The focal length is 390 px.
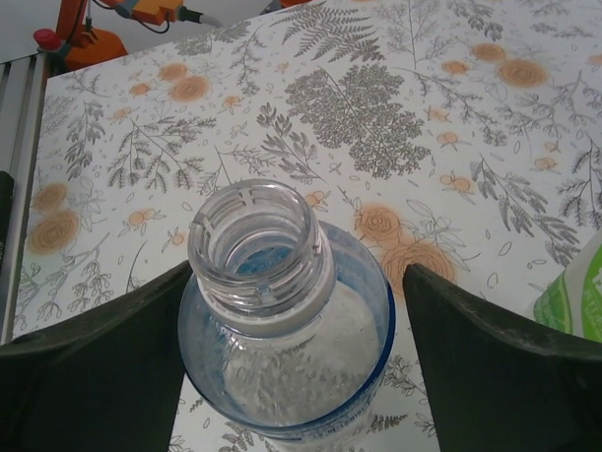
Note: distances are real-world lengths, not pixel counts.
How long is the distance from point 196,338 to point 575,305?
14.3 centimetres

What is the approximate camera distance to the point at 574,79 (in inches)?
12.49

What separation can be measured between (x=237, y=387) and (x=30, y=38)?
1.763ft

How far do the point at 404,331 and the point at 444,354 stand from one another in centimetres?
11.3

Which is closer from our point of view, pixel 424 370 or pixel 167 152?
pixel 424 370

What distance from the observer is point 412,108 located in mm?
323

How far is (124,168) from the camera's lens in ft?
1.07

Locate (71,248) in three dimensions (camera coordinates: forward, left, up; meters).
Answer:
(0.285, 0.169, -0.017)

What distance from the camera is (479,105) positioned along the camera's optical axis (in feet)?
1.03

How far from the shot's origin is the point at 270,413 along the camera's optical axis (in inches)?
3.89

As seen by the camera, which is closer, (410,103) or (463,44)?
(410,103)

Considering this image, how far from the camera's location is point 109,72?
423 millimetres

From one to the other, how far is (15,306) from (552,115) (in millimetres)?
416

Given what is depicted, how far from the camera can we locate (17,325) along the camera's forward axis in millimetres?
255

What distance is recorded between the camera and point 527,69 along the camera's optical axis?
33.2cm

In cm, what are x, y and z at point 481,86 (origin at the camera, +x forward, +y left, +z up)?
(32.7, -15.5, 12.0)

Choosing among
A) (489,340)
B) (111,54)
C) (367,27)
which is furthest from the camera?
(111,54)

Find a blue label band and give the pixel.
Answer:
(383, 359)
